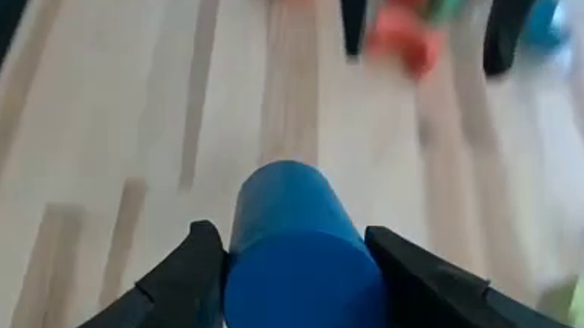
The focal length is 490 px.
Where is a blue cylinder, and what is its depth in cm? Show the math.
Location: (305, 287)
Edge pixels: (231, 270), (378, 270)
Apparent size = 378 − 231 = 147 px
True size ≈ 2.6 cm
Distance = focal length × true size / apparent size = 490 × 2.6 / 147 = 8.7 cm
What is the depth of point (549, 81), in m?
0.482
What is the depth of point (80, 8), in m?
0.375
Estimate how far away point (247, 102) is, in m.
0.375
